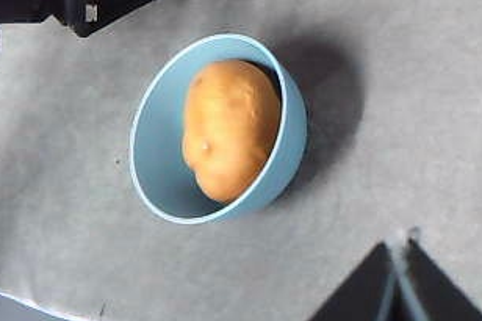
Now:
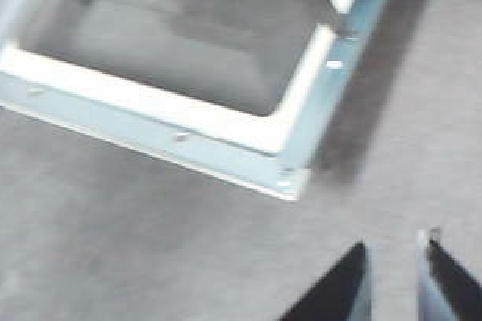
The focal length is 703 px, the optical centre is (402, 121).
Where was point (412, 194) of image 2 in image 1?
out of view
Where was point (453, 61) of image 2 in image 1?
out of view
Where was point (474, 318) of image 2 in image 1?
on the gripper
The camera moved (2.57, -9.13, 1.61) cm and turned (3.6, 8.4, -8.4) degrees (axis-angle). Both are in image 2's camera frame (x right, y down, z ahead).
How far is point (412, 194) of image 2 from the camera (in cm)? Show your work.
In image 1: out of view, so can't triangulate
Estimated depth ≈ 41.9 cm
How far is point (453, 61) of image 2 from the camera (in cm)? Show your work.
In image 1: out of view, so can't triangulate
Estimated depth ≈ 44.8 cm
